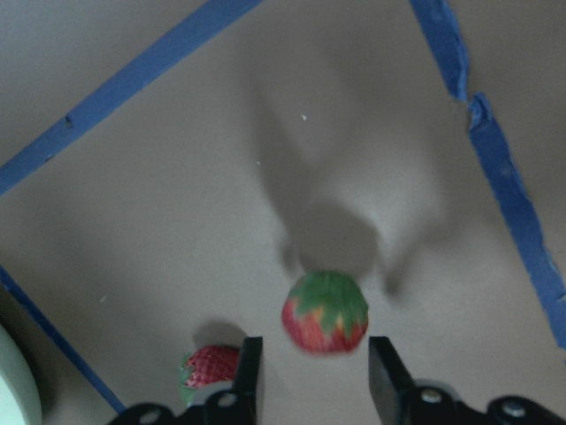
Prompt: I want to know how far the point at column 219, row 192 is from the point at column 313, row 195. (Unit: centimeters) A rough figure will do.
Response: 4 cm

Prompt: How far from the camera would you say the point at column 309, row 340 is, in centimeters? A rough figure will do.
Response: 15 cm

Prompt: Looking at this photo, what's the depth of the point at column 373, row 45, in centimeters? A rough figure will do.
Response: 13 cm

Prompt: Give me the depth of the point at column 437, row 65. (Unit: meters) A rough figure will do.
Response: 0.13 m

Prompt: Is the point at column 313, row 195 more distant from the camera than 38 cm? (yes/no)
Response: no

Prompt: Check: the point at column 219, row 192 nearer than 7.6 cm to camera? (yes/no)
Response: no

